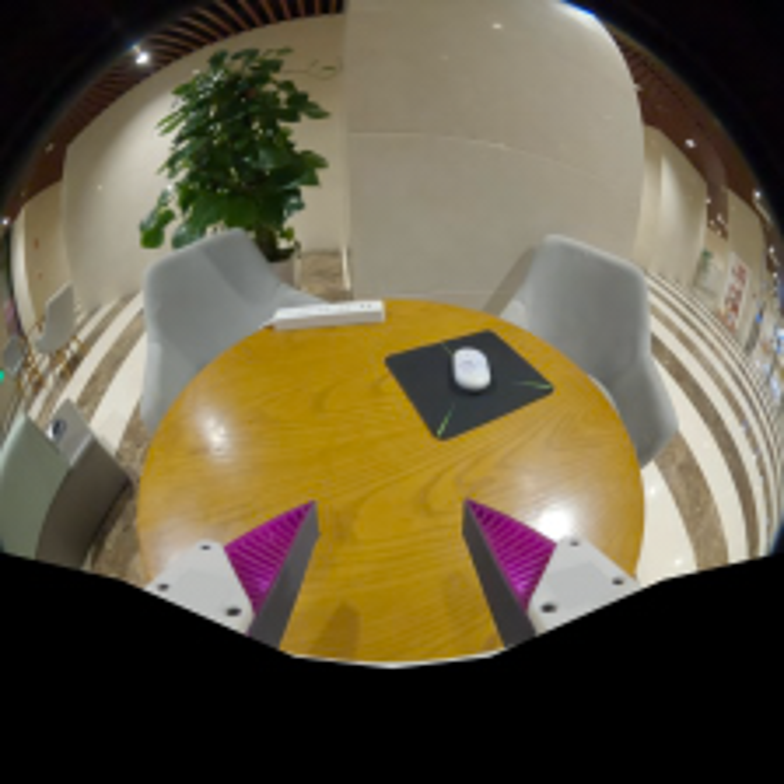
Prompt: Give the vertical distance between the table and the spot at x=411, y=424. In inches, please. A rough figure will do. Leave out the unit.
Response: 0

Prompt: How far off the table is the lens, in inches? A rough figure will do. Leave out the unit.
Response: 14

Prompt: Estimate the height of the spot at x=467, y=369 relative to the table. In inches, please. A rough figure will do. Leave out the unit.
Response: 1

